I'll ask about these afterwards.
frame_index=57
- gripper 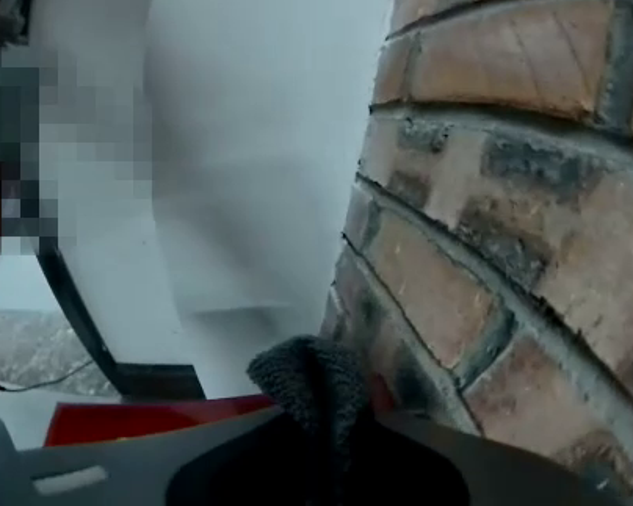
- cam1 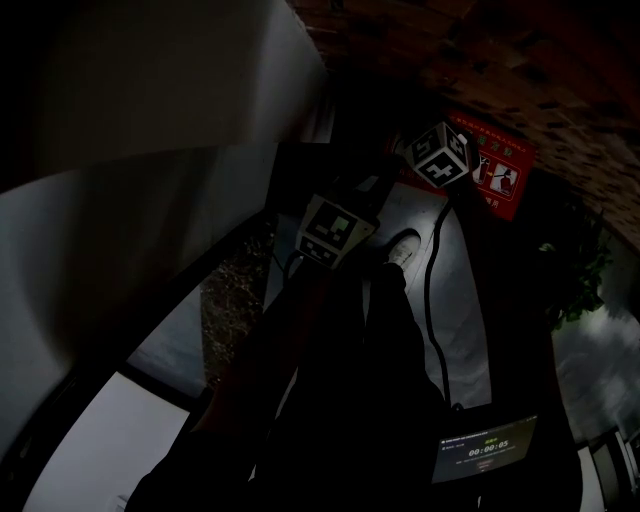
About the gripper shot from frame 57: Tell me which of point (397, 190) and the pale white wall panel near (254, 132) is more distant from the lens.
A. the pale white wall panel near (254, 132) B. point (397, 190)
A

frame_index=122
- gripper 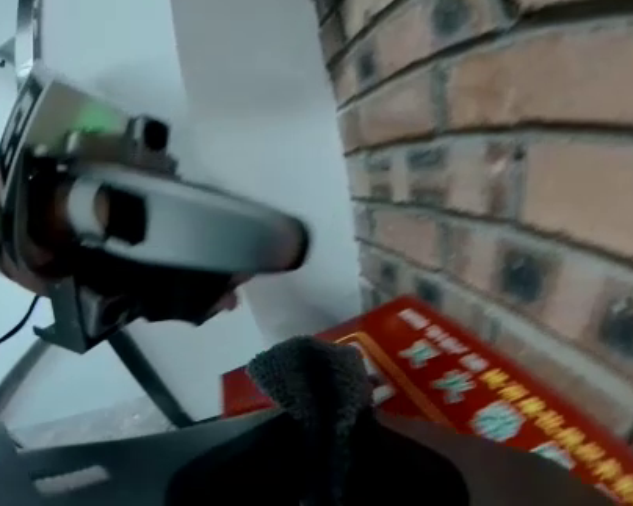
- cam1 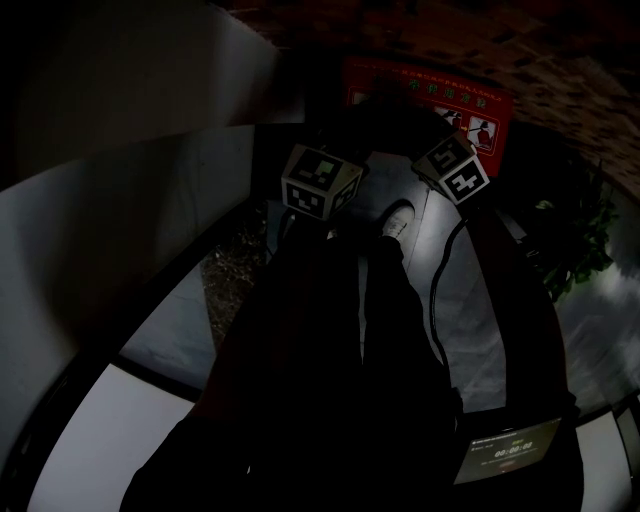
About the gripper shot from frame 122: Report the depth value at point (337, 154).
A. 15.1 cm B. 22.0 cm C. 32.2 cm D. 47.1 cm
C

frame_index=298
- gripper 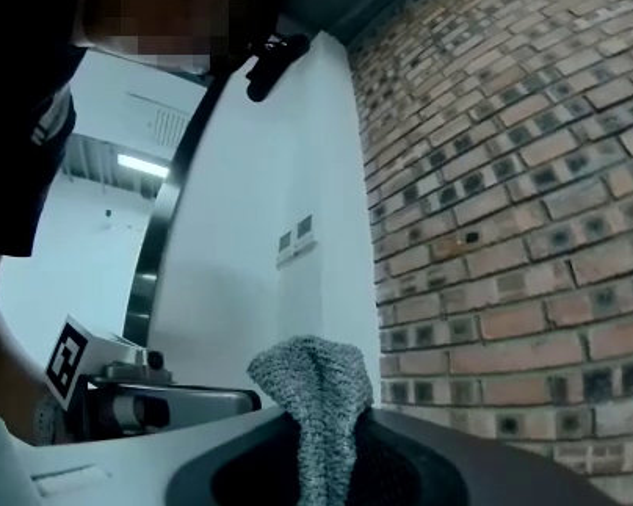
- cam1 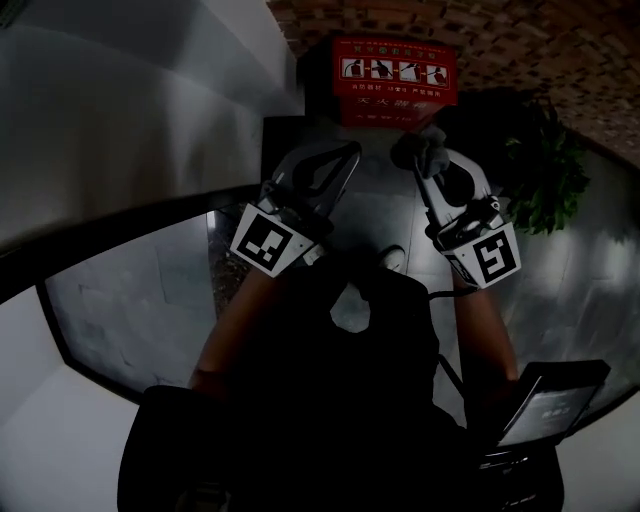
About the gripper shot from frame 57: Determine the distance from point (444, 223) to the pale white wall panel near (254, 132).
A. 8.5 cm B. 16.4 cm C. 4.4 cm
B

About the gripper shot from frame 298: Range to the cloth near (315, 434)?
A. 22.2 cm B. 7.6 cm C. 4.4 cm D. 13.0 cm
B

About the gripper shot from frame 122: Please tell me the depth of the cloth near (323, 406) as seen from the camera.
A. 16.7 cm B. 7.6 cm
B

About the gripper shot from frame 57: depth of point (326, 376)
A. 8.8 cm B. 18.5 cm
A

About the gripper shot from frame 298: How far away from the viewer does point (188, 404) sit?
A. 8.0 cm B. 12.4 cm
B

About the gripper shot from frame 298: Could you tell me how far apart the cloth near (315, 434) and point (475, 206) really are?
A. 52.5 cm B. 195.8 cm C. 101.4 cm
A

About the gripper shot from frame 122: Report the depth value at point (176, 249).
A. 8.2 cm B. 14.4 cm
A

